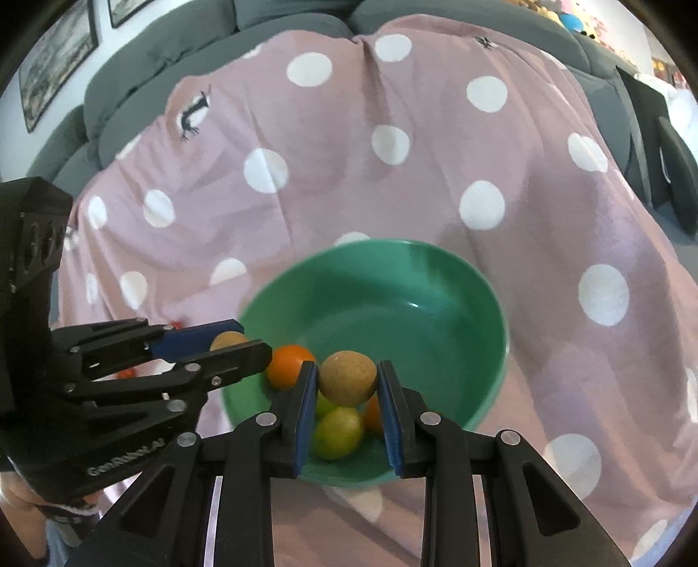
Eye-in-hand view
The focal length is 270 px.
does the point at column 353, row 246 sit further than 14 cm away from the lens
Write 1 for yes and 0 for no.
Answer:
1
Which of these is closer to the viewer: the point at column 472, row 293 or the point at column 520, row 273?
Answer:
the point at column 472, row 293
What's the z-distance of the point at column 452, row 94 from the camera?
Answer:
29.7 cm
From this vantage point, how far off is the point at column 262, row 388?
Answer:
21.6 cm
In three-dimensional space, how far apart are the point at column 472, row 293 and the point at column 520, row 273?
Answer:
13.2 cm
